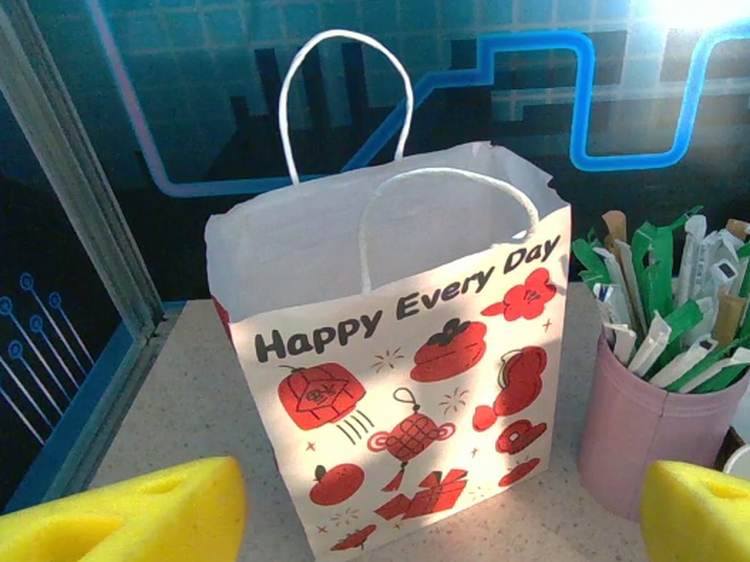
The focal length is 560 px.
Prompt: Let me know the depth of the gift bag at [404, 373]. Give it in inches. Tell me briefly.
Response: Approximately 13 inches.

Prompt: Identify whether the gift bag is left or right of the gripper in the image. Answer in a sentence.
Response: I'd say left.

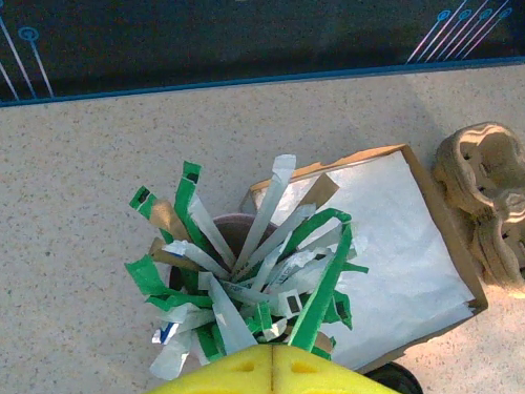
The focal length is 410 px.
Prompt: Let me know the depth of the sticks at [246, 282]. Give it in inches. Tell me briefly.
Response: Approximately 10 inches.

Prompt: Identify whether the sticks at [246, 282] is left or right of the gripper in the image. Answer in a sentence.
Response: I'd say left.

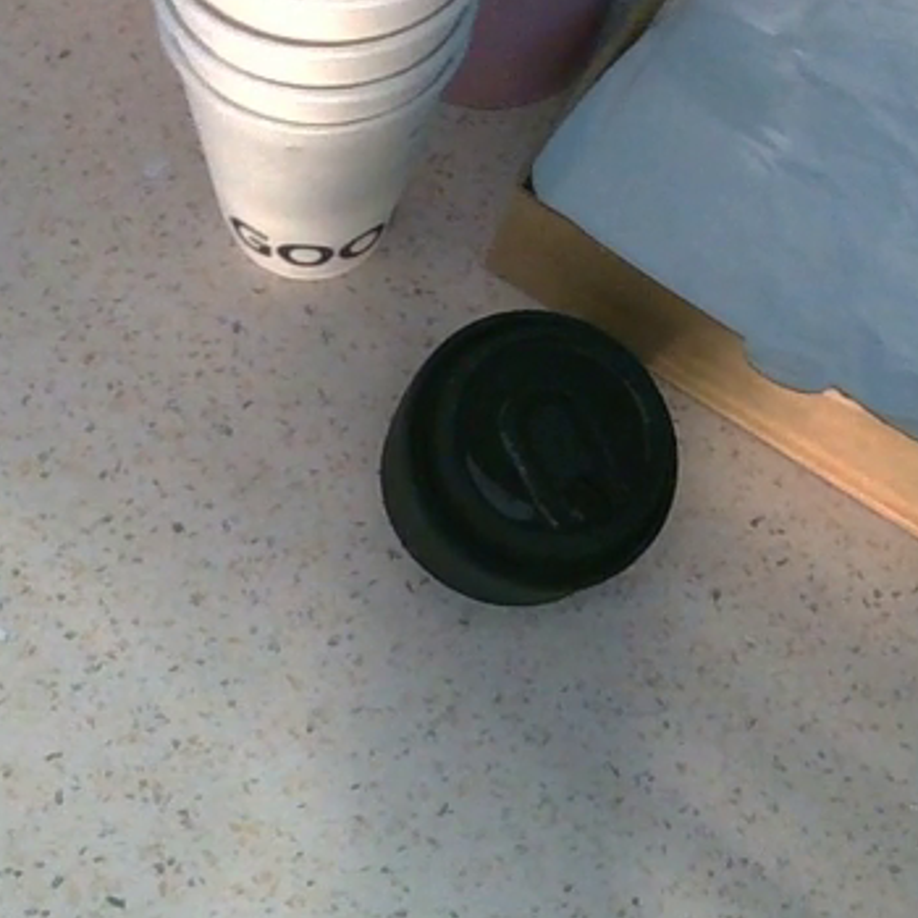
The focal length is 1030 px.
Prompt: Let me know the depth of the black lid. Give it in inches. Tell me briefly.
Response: Approximately 12 inches.

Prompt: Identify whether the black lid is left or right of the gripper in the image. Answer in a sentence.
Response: I'd say right.

